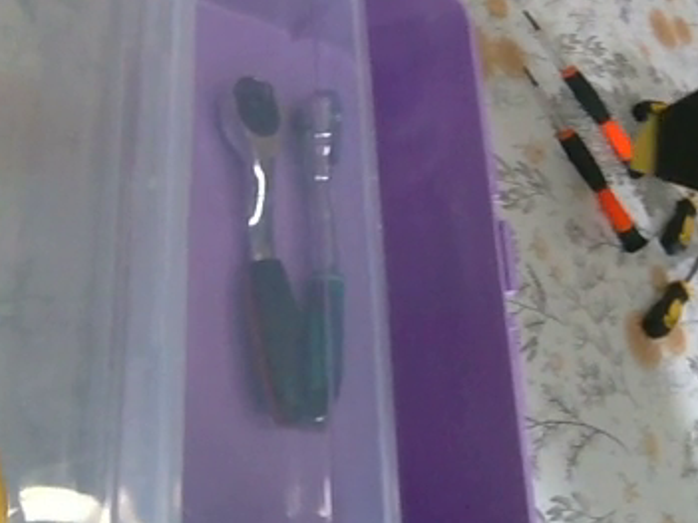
Distance from the jaw tips to the ratchet at column 253, row 247 along the approach axis in m? Tell me briefly. -> Looks like 0.213 m.
From the jaws, how far left or right is the ratchet at column 253, row 247 in m? Reply in plain English. -> 0.044 m to the left to line up with the ratchet at column 253, row 247.
